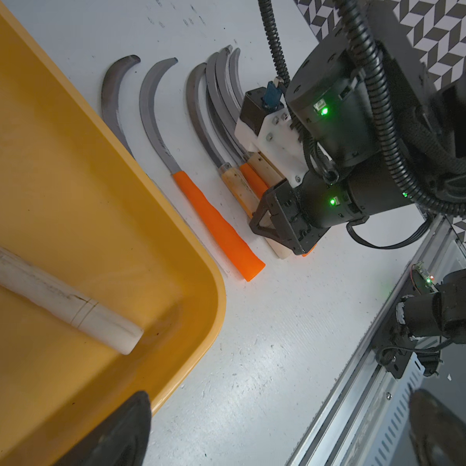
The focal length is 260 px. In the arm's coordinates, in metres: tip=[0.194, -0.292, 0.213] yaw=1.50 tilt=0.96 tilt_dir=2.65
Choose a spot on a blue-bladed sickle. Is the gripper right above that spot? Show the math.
Blue-bladed sickle: at (33, 282)
Where the gripper would land: (180, 373)
Offset right in the picture ≈ -0.102 m
Offset up in the picture ≈ 0.058 m
Picture right, in the arm's axes = (cos(yaw), sin(yaw)) = (cos(1.50), sin(1.50)) = (0.071, 0.997)
Picture up, in the arm's axes = (-sin(yaw), cos(yaw)) = (-0.997, 0.071)
Move = offset right × picture right + offset up × picture up = -0.102 × (0.071, 0.997) + 0.058 × (-0.997, 0.071) = (-0.065, -0.098) m
New position = tip + move = (0.194, -0.292) + (-0.065, -0.098) = (0.129, -0.390) m
Distance to move = √((-0.065)² + (-0.098)²) = 0.118 m
Lined up (within 0.02 m)? 0.118 ≥ 0.02, so no
